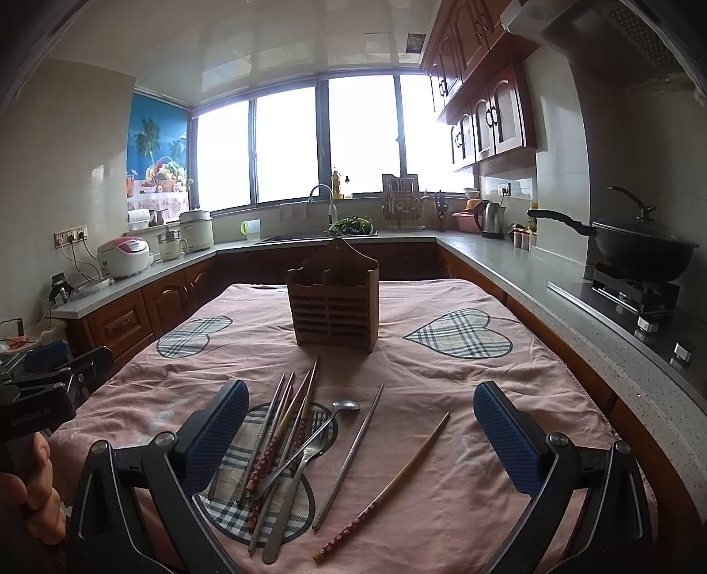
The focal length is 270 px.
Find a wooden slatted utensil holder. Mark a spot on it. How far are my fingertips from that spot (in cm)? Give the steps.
Where the fingertips would meet: at (361, 377), depth ≈ 12.9 cm
Wooden slatted utensil holder: at (332, 292), depth ≈ 44.1 cm
Ahead = object depth − fingertip depth = 44.1 − 12.9 = 31.2 cm
Right of the fingertips ≈ -4.4 cm
Down from the fingertips ≈ -5.4 cm
Total distance = √(ahead² + right² + down²) = √(31.2² + (-4.4)² + (-5.4)²) = 32.0 cm
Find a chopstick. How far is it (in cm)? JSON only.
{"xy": [352, 526], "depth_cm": 16.9}
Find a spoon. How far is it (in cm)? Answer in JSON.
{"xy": [340, 405], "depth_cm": 32.2}
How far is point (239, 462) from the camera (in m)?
0.238
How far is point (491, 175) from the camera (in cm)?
179.5
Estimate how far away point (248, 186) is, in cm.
221.1
